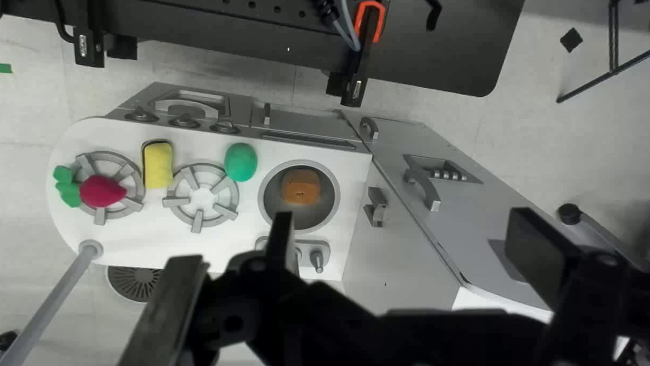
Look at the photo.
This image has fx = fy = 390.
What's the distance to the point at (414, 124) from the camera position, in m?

~1.128 metres

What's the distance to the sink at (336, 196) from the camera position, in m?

~0.772 metres

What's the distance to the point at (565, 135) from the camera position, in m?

~1.327 metres

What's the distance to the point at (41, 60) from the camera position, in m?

~1.043 metres

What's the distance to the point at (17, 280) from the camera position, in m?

~1.298 metres

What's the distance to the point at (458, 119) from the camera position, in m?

~1.246 metres

